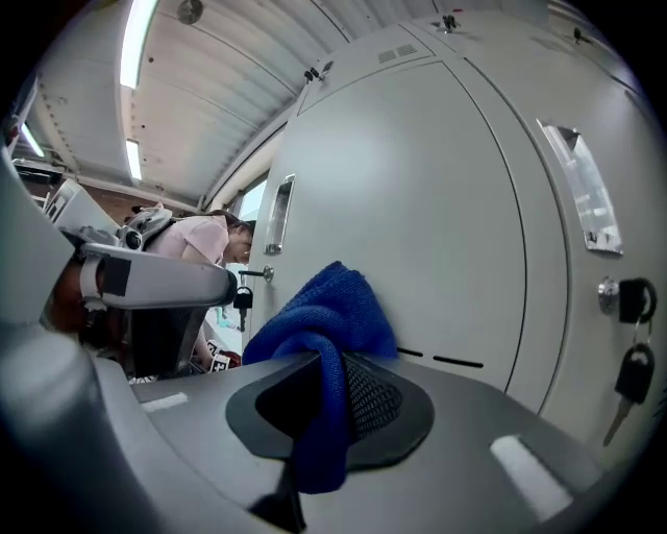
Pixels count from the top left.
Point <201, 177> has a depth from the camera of 2357 mm.
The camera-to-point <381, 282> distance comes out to 101 mm.
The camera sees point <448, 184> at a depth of 82 mm.
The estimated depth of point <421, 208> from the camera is 92 mm.
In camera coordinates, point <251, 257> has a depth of 217 mm.
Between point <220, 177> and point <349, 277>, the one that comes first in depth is point <349, 277>.
